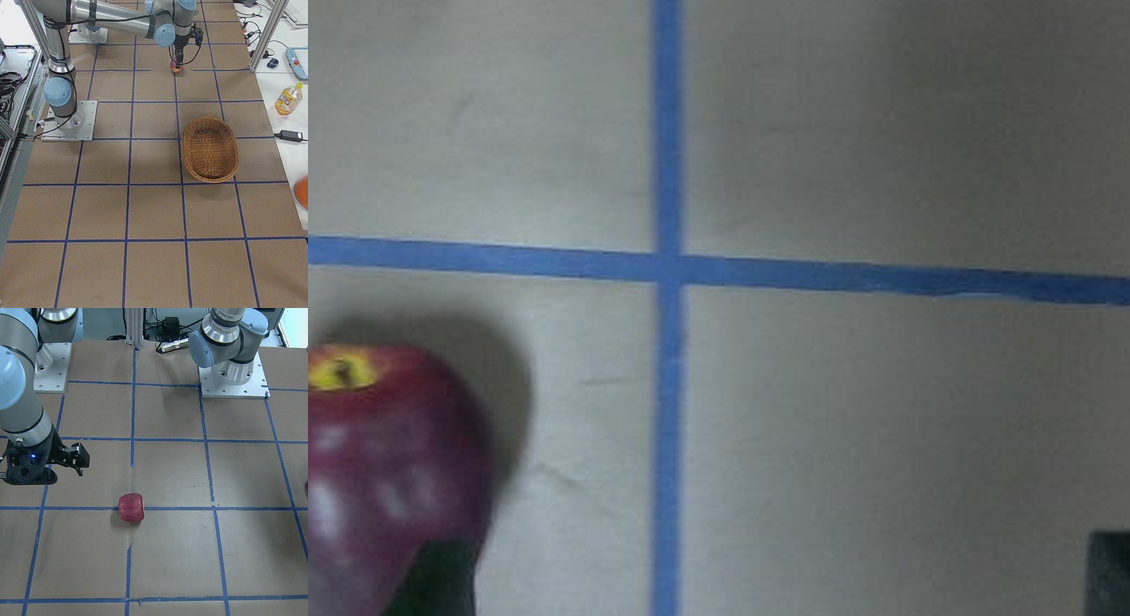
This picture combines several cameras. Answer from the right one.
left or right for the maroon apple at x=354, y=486 left
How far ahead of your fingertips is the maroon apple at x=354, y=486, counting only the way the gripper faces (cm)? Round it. 12 cm
